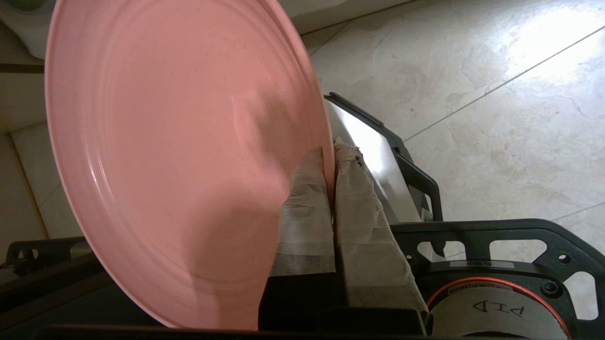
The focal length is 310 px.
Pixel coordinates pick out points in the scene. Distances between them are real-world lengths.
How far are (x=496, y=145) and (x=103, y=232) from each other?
30.56 inches

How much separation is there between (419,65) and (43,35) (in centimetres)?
75.6

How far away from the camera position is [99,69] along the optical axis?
0.604ft

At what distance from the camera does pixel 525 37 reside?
24.85 inches

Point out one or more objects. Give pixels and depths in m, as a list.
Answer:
- pink plate [179,156]: 0.204 m

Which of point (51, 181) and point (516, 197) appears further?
point (51, 181)

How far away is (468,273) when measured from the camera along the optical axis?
0.211 metres

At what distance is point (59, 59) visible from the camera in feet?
0.560

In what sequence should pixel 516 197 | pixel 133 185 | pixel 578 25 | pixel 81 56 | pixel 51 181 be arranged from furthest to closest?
pixel 51 181 → pixel 516 197 → pixel 578 25 → pixel 133 185 → pixel 81 56

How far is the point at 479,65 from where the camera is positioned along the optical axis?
2.225 feet

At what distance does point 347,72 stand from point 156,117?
26.69 inches

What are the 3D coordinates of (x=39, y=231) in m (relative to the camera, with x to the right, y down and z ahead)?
(-1.422, 0.319, 1.643)

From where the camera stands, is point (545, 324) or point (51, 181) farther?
point (51, 181)

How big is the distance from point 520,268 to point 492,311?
43 mm

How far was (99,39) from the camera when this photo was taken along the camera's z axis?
0.175 m

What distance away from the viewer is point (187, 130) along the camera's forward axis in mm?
198

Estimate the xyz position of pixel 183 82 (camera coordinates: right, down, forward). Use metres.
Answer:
(-0.073, -0.055, 0.186)

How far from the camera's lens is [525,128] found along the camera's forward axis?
67.2 centimetres
